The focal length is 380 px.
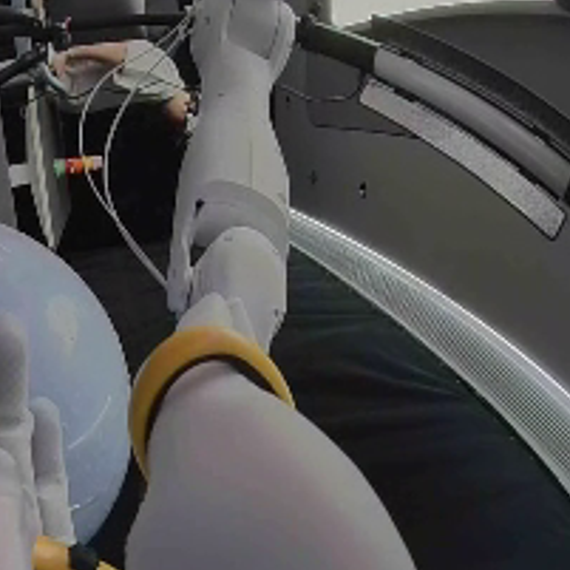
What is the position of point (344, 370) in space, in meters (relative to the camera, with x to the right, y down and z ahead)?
(0.254, 0.271, 1.627)

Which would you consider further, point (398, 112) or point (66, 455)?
point (398, 112)

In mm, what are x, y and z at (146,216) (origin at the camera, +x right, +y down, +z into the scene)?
(-994, -438, 2758)

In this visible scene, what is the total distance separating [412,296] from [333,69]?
1.161 meters

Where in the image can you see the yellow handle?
(191, 361)

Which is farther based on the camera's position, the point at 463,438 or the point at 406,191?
the point at 406,191

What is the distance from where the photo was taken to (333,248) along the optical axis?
102.82 inches

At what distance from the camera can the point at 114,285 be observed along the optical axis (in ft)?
6.668

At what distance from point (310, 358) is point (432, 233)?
80.0 centimetres

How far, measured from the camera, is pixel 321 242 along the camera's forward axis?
2.724 metres

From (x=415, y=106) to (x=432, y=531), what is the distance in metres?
0.853

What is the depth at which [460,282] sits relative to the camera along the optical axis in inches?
69.58

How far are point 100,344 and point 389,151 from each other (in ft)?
6.934

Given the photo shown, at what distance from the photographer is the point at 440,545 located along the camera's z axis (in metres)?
0.951

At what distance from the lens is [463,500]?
1.112 meters

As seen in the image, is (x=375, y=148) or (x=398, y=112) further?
(x=375, y=148)

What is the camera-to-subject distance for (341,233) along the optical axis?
2.550 m

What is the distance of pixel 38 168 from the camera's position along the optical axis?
4.321 feet
